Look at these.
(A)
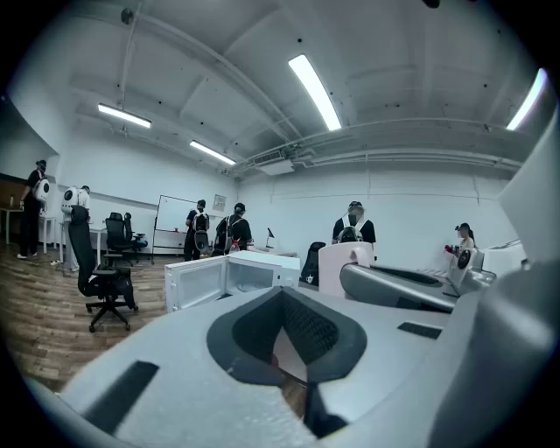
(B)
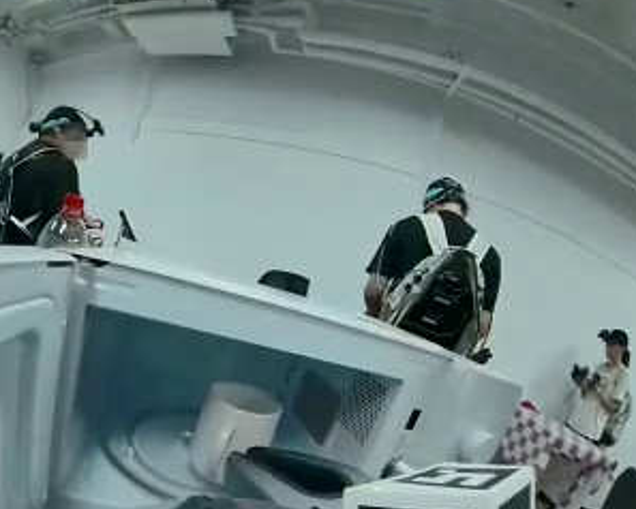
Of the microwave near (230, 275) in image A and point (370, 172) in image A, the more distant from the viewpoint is point (370, 172) in image A.
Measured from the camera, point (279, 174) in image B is 2.7 m away.
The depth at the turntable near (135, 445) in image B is 0.3 m.
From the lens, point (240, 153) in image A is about 3.5 m away.
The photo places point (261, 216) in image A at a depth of 4.0 m.
